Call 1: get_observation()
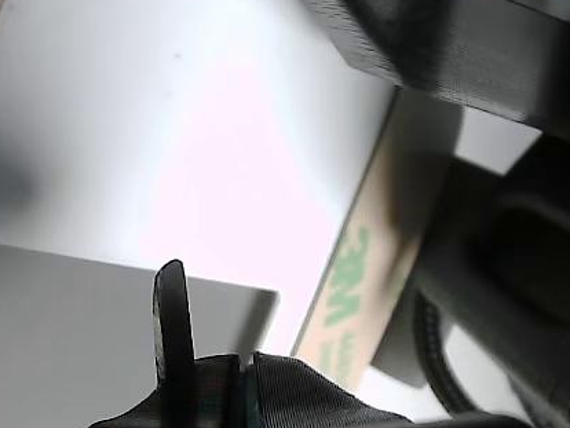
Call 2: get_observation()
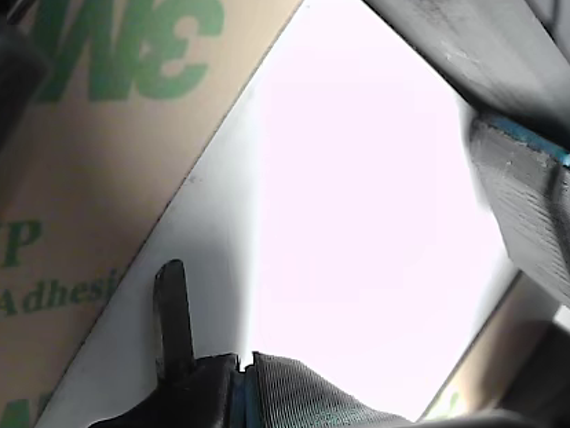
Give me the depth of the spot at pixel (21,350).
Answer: 102 millimetres.
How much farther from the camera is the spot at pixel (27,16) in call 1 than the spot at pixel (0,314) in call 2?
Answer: 32 millimetres.
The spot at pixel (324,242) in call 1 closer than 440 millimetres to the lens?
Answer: Yes.
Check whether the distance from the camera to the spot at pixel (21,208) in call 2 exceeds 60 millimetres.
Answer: Yes.
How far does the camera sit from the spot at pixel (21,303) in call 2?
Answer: 99 millimetres.
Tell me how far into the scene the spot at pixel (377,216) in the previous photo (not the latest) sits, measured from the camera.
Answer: 214 millimetres.
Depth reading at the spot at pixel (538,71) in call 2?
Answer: 118 millimetres.
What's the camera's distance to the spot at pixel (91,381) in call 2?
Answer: 115 millimetres.
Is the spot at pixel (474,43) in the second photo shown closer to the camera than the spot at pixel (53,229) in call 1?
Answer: Yes.
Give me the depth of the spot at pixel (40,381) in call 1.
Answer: 156 millimetres.
